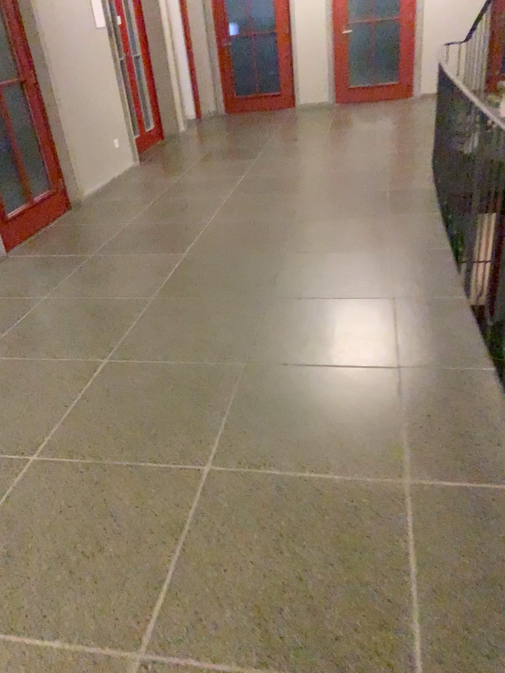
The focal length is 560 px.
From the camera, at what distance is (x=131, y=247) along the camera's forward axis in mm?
4074

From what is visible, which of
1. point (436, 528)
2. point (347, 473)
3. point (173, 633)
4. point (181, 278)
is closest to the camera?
point (173, 633)

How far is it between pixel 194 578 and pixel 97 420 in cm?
90

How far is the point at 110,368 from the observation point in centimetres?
265

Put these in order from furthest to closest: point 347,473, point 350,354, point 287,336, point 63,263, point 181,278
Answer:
point 63,263
point 181,278
point 287,336
point 350,354
point 347,473

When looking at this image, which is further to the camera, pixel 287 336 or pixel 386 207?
pixel 386 207

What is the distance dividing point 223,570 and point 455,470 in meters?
0.83

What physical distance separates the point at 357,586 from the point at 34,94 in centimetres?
431

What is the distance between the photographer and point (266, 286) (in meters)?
3.25

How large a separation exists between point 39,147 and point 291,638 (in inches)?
165

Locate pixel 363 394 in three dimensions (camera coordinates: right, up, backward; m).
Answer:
(0.45, -0.27, -2.28)

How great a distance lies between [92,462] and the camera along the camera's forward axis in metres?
2.07

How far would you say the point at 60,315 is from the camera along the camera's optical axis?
3205 millimetres

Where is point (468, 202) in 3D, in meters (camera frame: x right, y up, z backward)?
(1.14, 0.66, -2.93)

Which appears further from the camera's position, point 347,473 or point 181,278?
point 181,278

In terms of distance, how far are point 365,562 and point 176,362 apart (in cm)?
134

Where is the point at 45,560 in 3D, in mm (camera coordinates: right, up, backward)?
(-631, -705, -1709)

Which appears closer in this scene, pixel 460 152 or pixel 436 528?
pixel 436 528

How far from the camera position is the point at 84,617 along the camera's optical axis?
60.0 inches

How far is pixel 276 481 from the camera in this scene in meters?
1.90

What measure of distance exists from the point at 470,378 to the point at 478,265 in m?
0.81

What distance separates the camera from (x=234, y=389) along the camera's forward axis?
2.40m

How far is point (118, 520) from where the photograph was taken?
182cm
